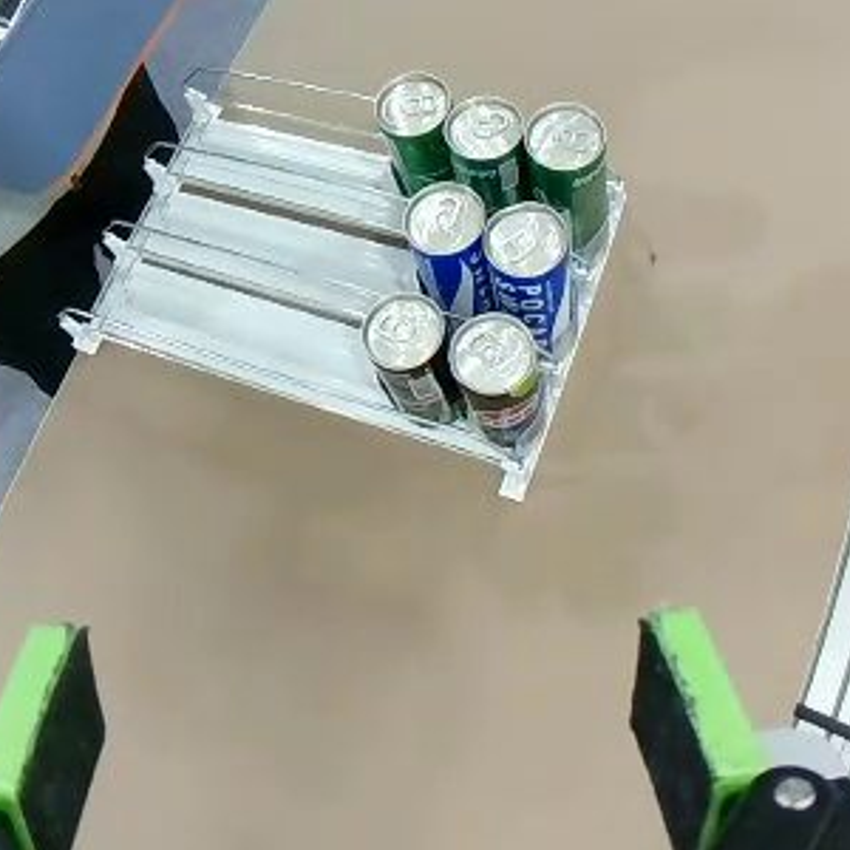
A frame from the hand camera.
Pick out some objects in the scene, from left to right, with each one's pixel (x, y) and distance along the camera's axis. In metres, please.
- white can rack: [262, 247]; 0.803 m
- green soda can: [412, 109]; 0.663 m
- blue soda can: [443, 222]; 0.621 m
- green soda can: [485, 134]; 0.640 m
- blue soda can: [525, 245]; 0.602 m
- green soda can: [565, 145]; 0.626 m

